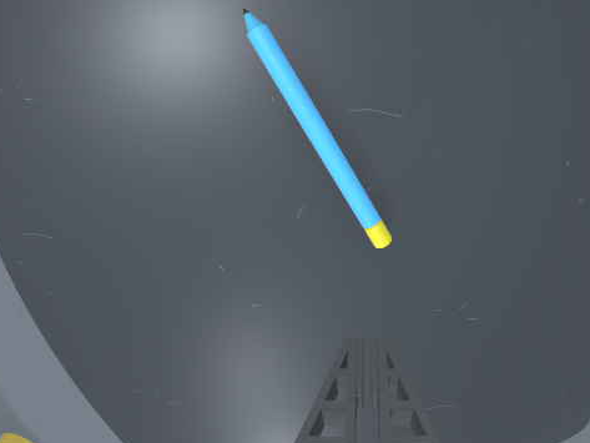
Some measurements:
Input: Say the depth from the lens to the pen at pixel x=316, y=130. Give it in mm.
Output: 178
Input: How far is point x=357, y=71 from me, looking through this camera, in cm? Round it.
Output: 18
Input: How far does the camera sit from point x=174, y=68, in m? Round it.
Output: 0.18
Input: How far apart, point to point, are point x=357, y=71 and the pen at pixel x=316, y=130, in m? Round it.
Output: 0.04
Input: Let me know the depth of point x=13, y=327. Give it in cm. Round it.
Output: 23
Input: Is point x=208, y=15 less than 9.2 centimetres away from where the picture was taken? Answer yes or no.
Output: no
